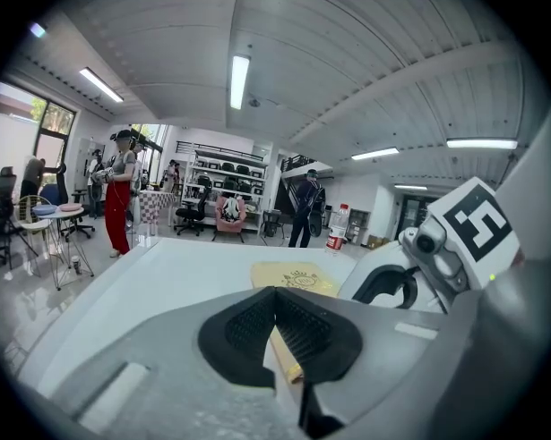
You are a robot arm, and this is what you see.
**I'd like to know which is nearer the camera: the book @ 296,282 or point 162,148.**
The book @ 296,282.

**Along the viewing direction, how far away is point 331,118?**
7.3 ft.

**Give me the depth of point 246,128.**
11.0 ft.

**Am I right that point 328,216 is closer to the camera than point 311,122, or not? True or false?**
False.

